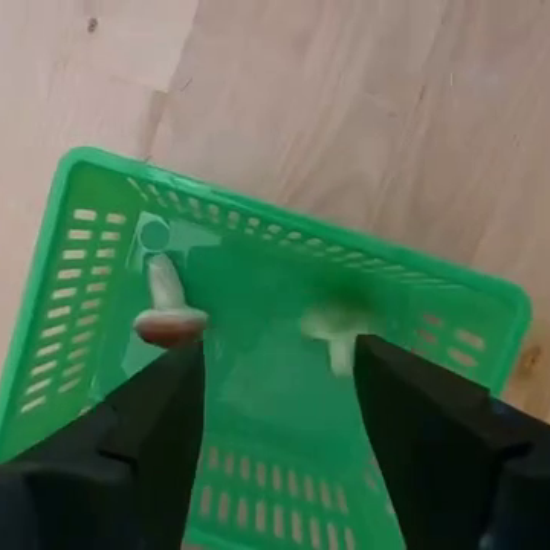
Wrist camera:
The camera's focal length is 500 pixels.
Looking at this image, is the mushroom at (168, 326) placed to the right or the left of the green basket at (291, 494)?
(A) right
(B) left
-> B
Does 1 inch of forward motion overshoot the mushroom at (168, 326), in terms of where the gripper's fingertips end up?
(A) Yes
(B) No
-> B
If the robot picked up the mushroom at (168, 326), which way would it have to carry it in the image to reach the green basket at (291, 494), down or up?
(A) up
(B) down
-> B
